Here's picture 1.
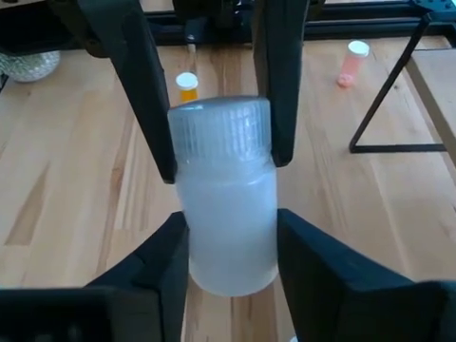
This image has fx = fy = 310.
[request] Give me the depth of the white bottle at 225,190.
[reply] Approximately 0.089m.
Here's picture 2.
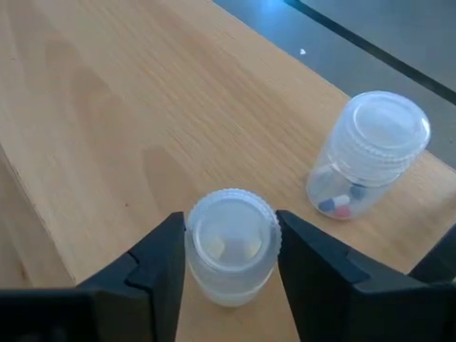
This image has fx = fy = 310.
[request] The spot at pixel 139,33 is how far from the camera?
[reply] Approximately 0.235m.
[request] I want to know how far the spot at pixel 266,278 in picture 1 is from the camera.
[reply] Approximately 0.104m.
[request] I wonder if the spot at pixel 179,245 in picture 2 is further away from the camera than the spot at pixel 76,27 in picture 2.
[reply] No.
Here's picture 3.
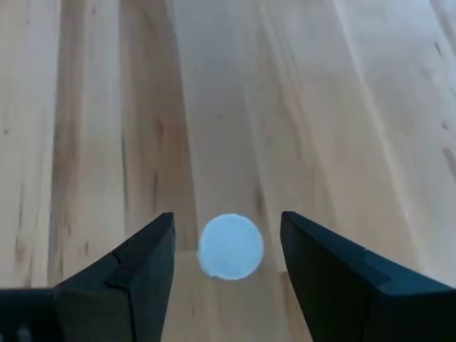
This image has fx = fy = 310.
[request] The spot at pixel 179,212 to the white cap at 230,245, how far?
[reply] Approximately 0.068m.
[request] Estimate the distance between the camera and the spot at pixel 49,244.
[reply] Approximately 0.168m.
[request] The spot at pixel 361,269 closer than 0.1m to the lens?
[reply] Yes.
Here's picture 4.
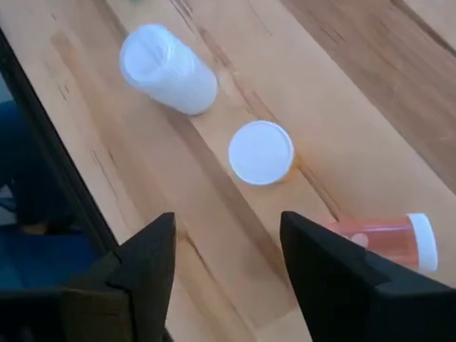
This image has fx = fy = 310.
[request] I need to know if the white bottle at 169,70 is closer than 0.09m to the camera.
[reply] No.
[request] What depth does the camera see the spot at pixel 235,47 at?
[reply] Approximately 0.194m.
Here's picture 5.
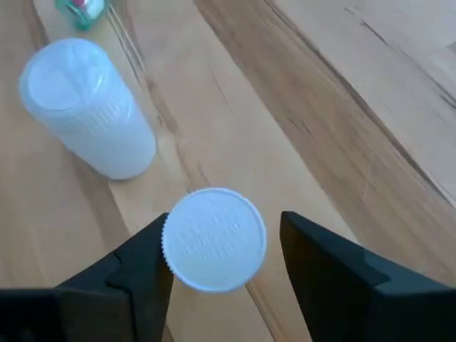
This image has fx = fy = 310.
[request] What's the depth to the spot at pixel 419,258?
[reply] Approximately 0.134m.
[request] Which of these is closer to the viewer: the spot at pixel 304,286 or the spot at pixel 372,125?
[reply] The spot at pixel 304,286.
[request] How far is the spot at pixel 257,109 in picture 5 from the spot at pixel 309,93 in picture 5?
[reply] Approximately 0.028m.
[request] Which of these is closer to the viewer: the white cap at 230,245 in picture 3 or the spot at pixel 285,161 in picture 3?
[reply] The white cap at 230,245 in picture 3.
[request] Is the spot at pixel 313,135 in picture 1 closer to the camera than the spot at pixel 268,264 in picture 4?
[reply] No.
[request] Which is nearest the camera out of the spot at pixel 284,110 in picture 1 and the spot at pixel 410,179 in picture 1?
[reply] The spot at pixel 284,110 in picture 1.
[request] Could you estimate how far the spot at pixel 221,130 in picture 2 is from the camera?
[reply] Approximately 0.190m.
